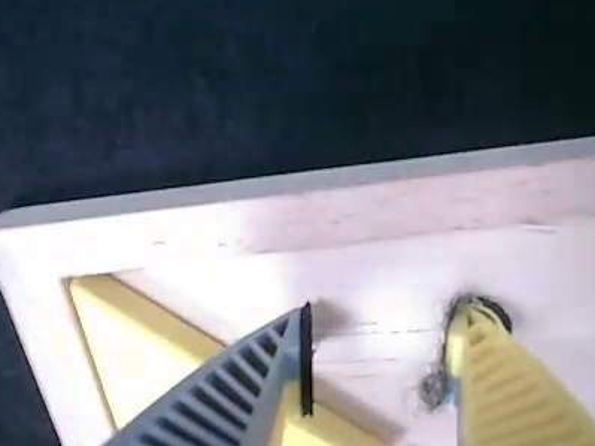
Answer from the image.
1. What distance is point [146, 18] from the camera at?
Approximately 9 centimeters.
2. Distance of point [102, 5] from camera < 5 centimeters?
No
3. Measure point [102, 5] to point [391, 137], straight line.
Approximately 4 centimeters.
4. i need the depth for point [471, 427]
Maybe 9 centimeters.
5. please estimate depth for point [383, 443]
Estimated at 12 centimeters.
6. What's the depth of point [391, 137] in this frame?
It's 10 centimeters away.
